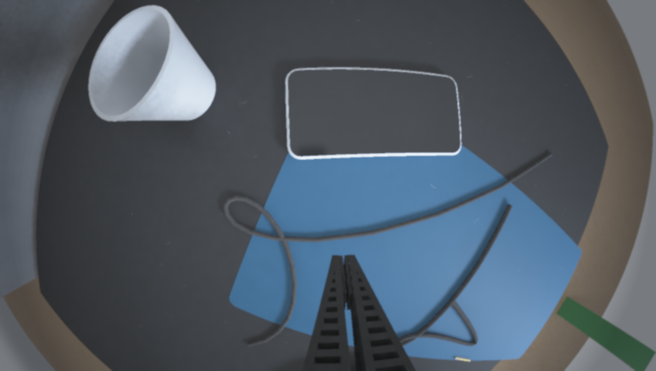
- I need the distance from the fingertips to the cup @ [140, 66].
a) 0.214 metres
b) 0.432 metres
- a
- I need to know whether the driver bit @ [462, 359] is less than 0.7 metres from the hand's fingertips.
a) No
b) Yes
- b
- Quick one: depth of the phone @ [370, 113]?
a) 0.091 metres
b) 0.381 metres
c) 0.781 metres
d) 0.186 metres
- d
